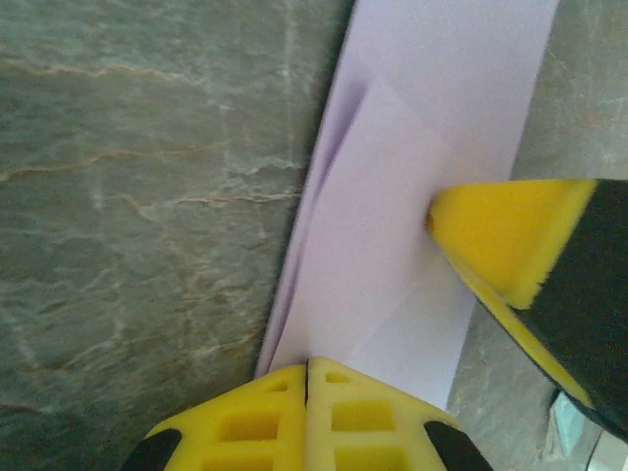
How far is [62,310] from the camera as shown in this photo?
60mm

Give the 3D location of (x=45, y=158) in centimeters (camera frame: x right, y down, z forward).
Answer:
(-3.8, -1.1, 5.5)

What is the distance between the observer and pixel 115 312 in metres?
0.066

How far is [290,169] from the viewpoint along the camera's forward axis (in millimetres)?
83

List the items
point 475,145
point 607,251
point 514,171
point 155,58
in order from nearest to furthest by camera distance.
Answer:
point 155,58
point 607,251
point 475,145
point 514,171

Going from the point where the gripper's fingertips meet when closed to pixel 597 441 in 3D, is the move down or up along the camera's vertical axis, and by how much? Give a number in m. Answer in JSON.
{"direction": "down", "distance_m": 0.162}

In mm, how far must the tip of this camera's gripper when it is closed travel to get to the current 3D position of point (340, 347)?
13

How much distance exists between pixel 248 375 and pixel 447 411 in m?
0.104

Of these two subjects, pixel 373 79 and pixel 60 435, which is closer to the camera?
pixel 60 435

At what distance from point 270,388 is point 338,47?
0.074 metres

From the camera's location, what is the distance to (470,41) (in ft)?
0.377

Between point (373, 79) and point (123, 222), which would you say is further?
point (373, 79)

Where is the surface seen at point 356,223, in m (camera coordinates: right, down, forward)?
(0.012, -0.003, 0.098)

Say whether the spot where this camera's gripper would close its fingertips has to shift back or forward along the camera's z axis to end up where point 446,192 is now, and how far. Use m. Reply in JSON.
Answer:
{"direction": "forward", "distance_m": 0.020}

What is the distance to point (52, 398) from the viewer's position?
2.43 inches

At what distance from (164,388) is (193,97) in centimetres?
5.4

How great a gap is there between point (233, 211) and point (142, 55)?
31mm

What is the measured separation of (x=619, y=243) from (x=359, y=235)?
0.057m

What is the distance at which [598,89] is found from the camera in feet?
0.631

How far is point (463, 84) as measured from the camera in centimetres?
11.7

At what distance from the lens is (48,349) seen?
6.0cm

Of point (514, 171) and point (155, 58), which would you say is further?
point (514, 171)

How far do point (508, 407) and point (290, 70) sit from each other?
20.3 centimetres

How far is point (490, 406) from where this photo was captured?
0.595ft

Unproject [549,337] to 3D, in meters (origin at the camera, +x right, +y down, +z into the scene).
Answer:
(0.054, 0.022, 0.086)

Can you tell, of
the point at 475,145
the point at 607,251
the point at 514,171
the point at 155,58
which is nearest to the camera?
the point at 155,58

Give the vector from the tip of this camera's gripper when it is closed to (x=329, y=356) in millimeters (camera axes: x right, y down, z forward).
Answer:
(4, -3, 8)
